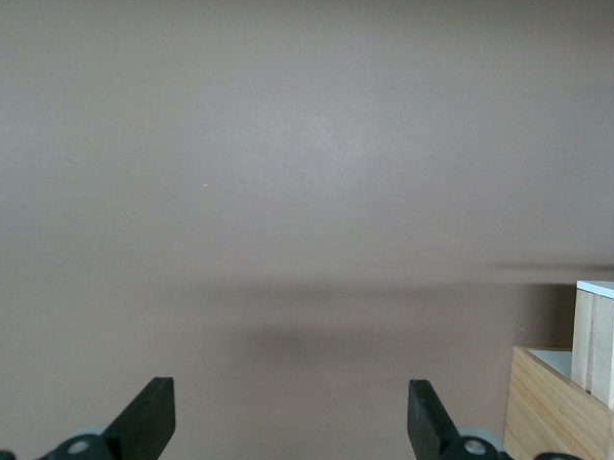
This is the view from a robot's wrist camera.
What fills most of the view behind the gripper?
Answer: A plain, smooth greyish-beige surface fills most of the view.
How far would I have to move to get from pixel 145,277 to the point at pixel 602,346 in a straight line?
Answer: 57.4 centimetres.
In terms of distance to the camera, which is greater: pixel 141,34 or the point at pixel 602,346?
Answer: Pixel 141,34.
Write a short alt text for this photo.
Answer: Two black gripper fingers in front of a plain greyish-beige surface, with part of a light wooden object at the lower right.
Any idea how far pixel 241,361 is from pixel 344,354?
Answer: 15.1 centimetres.
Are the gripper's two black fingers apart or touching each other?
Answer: Apart
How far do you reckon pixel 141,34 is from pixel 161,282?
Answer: 33.9 centimetres.
